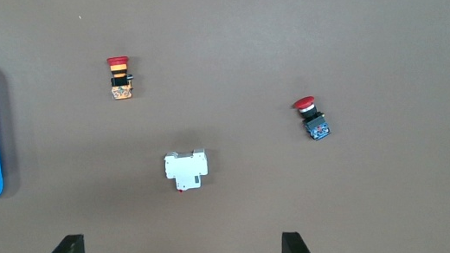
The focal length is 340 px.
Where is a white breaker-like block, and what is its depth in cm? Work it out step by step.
Position in the image: (188, 170)
Edge pixels: (165, 173), (207, 168)
Span in the image = √((207 - 165)² + (173 - 168)²) = 42 px
True span ≈ 7.7 cm
Distance from the camera = focal length · true span / span in the image = 340 · 7.7 / 42 = 62.3 cm
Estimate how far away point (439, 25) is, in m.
0.617
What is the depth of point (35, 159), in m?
0.663
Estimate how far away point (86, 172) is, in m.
0.665
